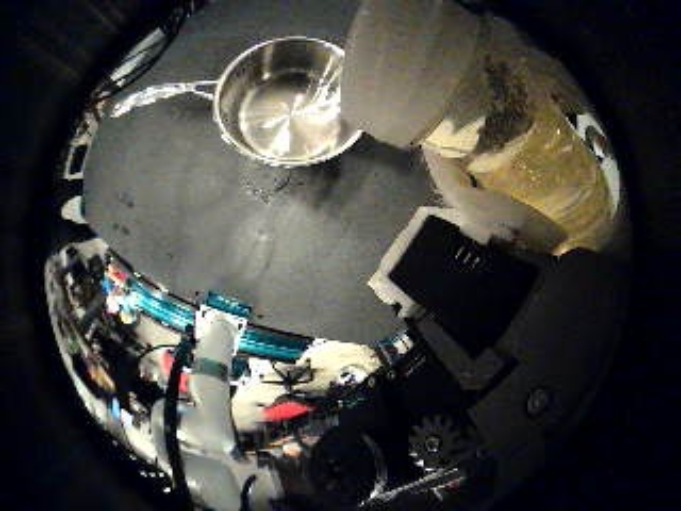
camera to point 275,196 distance pls
Use centimetres. Digits only. -> 23.5
How far off is point 220,250 from point 275,196 in centimetres? Digits only. -> 12.8
Could you check which is nearer to the camera, point 356,371 or point 220,250? -> point 220,250
